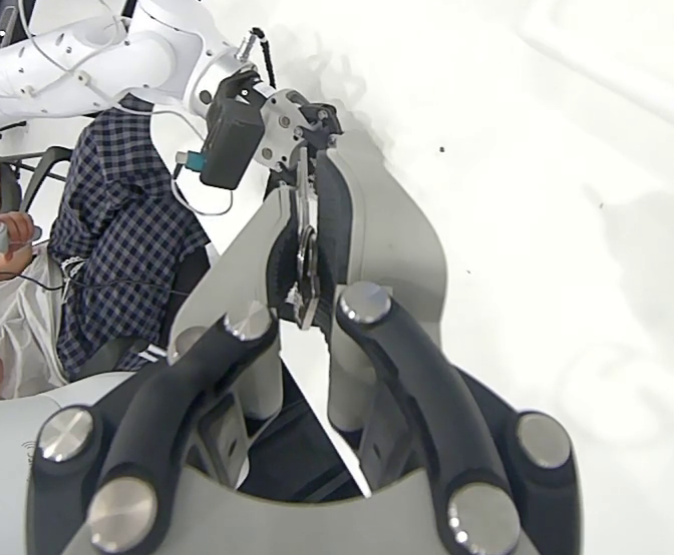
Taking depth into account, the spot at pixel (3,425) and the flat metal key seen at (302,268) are 0.467 m apart.
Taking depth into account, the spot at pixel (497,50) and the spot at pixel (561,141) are 0.095 m apart.
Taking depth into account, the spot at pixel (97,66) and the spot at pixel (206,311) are 0.439 m apart.
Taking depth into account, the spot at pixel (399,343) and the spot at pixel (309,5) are 0.537 m apart.
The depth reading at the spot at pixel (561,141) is 0.352 m.
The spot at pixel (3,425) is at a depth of 0.448 m.
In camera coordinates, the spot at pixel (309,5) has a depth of 0.507 m.
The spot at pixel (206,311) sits 0.096 m from the camera.
